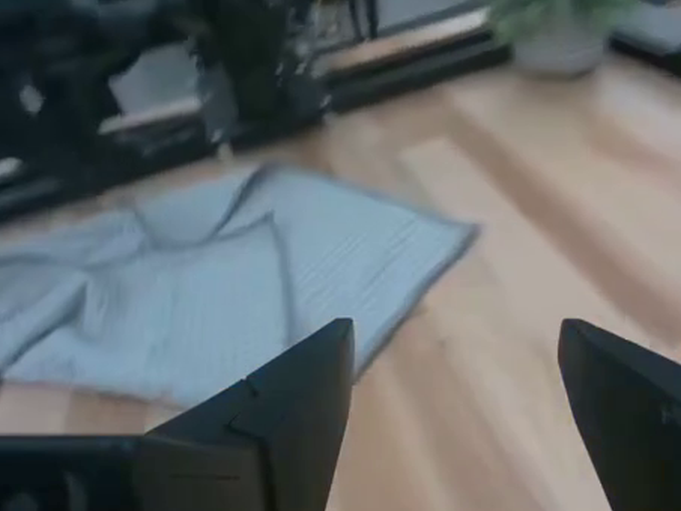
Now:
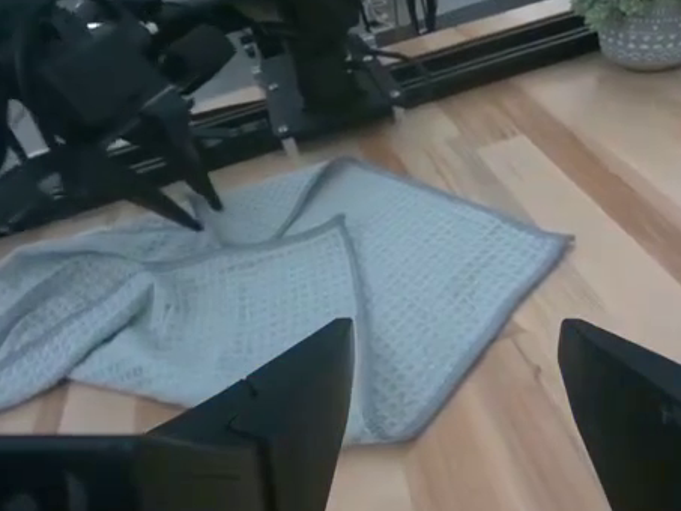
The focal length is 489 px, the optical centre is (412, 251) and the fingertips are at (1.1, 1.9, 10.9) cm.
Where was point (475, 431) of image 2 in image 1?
[386, 405]
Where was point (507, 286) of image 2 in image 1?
[419, 271]
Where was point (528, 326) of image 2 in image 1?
[433, 305]
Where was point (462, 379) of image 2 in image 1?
[373, 357]
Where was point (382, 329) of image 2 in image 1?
[304, 315]
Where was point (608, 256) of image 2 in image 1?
[509, 241]
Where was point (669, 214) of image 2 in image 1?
[566, 203]
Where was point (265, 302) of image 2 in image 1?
[196, 296]
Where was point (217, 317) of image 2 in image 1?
[149, 312]
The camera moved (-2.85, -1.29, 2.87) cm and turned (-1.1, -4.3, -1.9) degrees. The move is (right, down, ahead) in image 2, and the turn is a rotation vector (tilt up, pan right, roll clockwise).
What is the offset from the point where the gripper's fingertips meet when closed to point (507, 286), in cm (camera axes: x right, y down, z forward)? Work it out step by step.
Match in image 1: (419, 271)
Lens distortion: small
With the camera's turn undone = (419, 271) rotated by (1.1, 4.3, 1.9) degrees = (455, 262)
Parallax in x = 455 - 507 = -52 px
Pixels from centre = 455 - 412 = 43 px
Depth = (focal length × move right - pixels from centre × move ahead) / parallax = (489 × (-2.85) - 43 × 2.87) / (-52) = (-1393.65 - 123.41) / (-52) = -1517.06 / (-52) = 29.2 cm
Right of the camera = (x - centre x) × depth / focal length = (507 - 412) × 29.2 / 489 = 5.7 cm
Down from the camera = (y - centre y) × depth / focal length = (286 - 251) × 29.2 / 489 = 2.1 cm
From the fingertips = (right, down, depth) - fingertips = (5.7, 2.1, 29.2) - (1.1, 1.9, 10.9) = (4.6, 0.2, 18.3) cm
Between the fingers? no
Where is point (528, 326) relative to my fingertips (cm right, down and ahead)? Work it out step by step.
Match in image 1: (433, 305)
Lens distortion: small
With the camera's turn undone = (433, 305) rotated by (1.1, 4.3, 1.9) degrees = (468, 297)
Parallax in x = 468 - 528 = -60 px
Pixels from centre = 468 - 412 = 56 px
Depth = (focal length × move right - pixels from centre × move ahead) / parallax = (489 × (-2.85) - 56 × 2.87) / (-60) = (-1393.65 - 160.72) / (-60) = -1554.37 / (-60) = 25.9 cm
Right of the camera = (x - centre x) × depth / focal length = (528 - 412) × 25.9 / 489 = 6.1 cm
Down from the camera = (y - centre y) × depth / focal length = (326 - 251) × 25.9 / 489 = 4.0 cm
From the fingertips = (right, down, depth) - fingertips = (6.1, 4.0, 25.9) - (1.1, 1.9, 10.9) = (5.0, 2.1, 15.0) cm
Between the fingers? no
